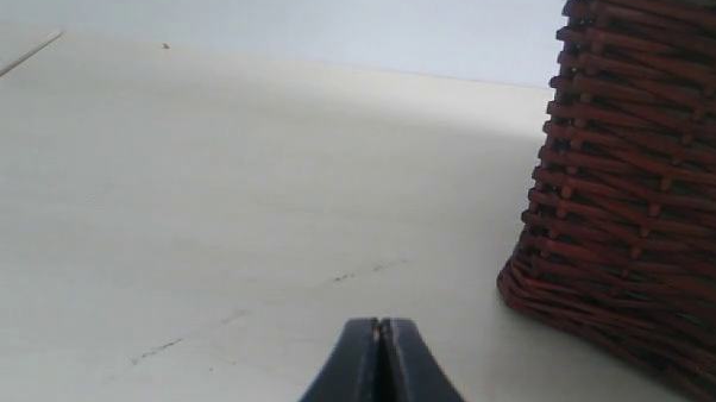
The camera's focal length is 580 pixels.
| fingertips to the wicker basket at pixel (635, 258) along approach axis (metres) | 0.150 |
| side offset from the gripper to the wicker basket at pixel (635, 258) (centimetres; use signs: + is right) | 11.9 |
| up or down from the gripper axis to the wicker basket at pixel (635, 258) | down |
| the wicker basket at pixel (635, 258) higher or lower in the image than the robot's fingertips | higher |
